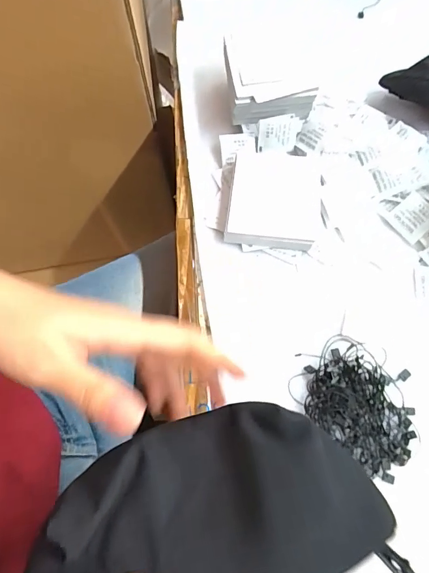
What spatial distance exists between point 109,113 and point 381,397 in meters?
0.427

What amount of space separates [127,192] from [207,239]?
0.949 feet

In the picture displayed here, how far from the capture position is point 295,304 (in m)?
0.371

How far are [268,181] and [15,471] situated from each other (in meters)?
0.348

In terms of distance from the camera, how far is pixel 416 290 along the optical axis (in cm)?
37.0

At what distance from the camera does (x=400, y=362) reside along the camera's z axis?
34.1 cm

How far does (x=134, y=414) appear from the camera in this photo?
0.168 meters

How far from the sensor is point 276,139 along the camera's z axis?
427mm

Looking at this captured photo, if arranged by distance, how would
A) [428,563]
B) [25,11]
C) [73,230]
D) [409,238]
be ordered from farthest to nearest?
[73,230] → [409,238] → [25,11] → [428,563]

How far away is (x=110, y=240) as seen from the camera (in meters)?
0.674

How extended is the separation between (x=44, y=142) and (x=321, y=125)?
35.0cm

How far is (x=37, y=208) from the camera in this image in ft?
1.935

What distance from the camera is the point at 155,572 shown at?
0.564 feet

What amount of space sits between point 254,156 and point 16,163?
1.089 ft

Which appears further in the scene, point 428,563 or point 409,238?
point 409,238

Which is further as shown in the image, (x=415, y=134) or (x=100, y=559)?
(x=415, y=134)

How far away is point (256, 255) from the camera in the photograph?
1.271 feet

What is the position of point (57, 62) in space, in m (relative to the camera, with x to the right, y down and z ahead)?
(-0.158, -0.226, 0.372)

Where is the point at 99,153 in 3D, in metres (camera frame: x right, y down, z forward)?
(-0.160, -0.186, 0.515)

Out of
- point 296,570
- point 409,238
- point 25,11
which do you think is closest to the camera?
point 296,570

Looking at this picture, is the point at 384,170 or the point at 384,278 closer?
the point at 384,278

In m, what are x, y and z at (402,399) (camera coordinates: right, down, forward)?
(0.164, 0.098, 0.328)

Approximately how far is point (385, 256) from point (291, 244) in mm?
98
